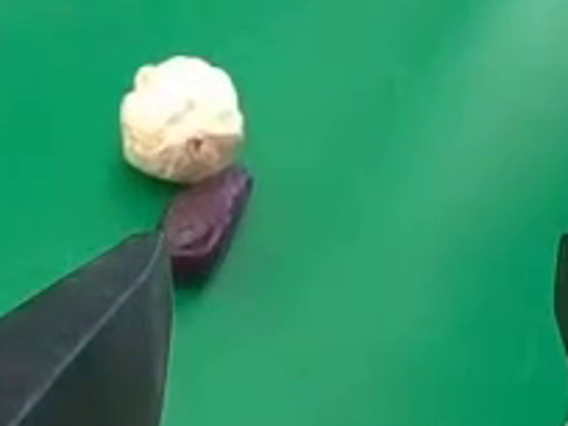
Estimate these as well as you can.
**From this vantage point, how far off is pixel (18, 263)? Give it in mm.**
305 mm

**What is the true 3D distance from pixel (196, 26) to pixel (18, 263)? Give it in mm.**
152 mm

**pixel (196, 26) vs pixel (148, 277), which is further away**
pixel (196, 26)

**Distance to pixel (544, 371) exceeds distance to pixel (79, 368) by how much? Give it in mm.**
261 mm

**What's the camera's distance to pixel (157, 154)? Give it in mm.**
323 mm

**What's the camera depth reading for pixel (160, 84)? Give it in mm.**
325 mm

